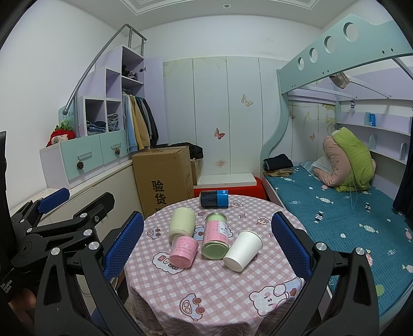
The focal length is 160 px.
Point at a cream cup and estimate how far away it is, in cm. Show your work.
Position in the image: (181, 224)
Endpoints: (169, 224), (195, 226)
Span in the image = sqrt((195 - 169)**2 + (226 - 224)**2) = 26 px
Real span ~ 7.3 cm
Depth = focal length * real span / span in the image = 160 * 7.3 / 26 = 44.9 cm
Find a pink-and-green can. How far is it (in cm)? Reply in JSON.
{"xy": [216, 239], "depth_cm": 35.1}
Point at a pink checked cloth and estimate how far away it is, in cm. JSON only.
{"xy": [214, 292], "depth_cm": 26.2}
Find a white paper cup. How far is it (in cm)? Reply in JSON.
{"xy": [243, 250], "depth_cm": 31.7}
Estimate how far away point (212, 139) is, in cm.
186.8
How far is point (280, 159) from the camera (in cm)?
162.3
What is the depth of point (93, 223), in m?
0.100
